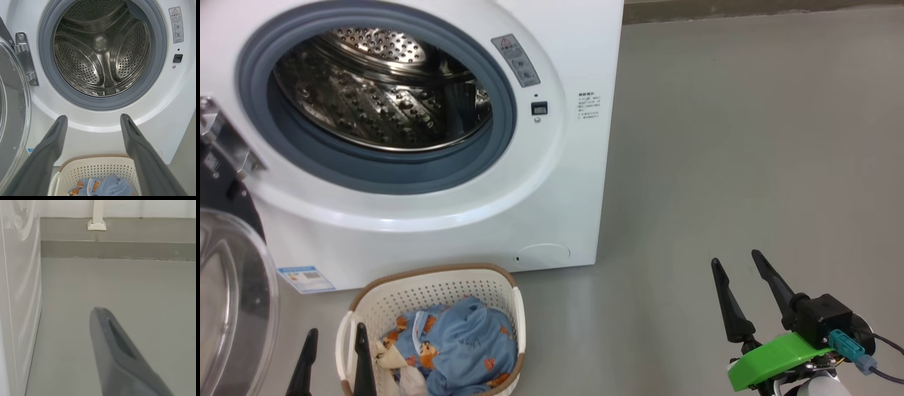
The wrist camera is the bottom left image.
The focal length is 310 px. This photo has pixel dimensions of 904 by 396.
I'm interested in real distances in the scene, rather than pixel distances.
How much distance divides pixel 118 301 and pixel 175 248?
0.32 m

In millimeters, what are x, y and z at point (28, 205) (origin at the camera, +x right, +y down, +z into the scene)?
(-122, -165, 533)

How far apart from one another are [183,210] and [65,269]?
528 millimetres

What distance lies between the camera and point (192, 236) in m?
1.15

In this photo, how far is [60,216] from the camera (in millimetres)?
1214

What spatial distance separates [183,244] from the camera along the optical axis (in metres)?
1.10

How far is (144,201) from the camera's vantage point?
4.003 ft

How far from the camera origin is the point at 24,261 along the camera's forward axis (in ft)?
1.69

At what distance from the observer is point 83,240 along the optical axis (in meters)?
1.08

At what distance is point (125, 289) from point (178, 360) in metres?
0.28

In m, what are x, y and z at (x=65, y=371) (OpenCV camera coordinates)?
(-0.073, 0.161, 0.694)

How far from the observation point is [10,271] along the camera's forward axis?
16.33 inches

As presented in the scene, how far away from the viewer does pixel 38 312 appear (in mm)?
768

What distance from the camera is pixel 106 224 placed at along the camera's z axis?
1.20 metres

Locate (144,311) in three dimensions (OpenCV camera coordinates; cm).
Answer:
(11.8, 3.3, 89.5)

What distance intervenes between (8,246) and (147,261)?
0.78m
